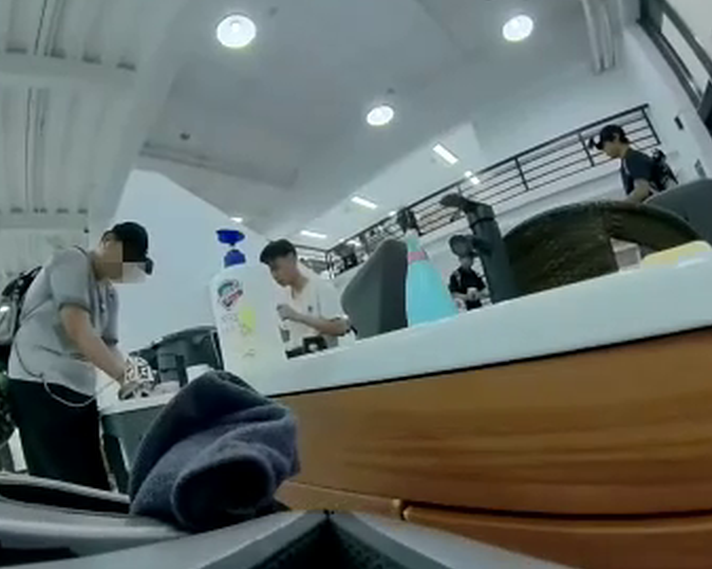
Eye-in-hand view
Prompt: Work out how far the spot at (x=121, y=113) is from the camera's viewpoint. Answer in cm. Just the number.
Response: 190.7

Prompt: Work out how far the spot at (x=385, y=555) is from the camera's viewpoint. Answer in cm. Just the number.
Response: 6.2

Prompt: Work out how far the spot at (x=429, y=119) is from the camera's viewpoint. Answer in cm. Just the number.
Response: 574.6

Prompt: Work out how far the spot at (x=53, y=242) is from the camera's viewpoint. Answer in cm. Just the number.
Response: 299.8

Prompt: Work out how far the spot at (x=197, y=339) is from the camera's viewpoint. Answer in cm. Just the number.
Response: 257.1

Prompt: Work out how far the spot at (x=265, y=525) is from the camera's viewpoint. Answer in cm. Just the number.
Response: 7.8

